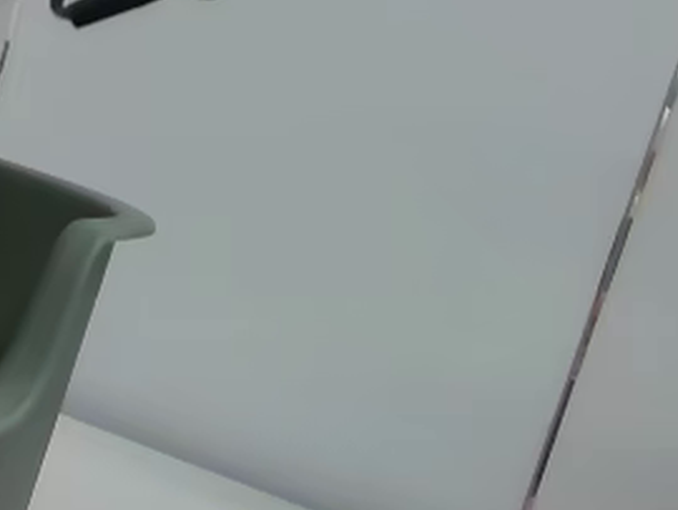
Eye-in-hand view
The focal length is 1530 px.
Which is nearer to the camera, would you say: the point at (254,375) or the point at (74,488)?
The point at (74,488).

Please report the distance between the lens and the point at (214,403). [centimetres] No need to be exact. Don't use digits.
Ninety centimetres.

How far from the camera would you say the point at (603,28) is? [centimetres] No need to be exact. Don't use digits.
Eighty-five centimetres.

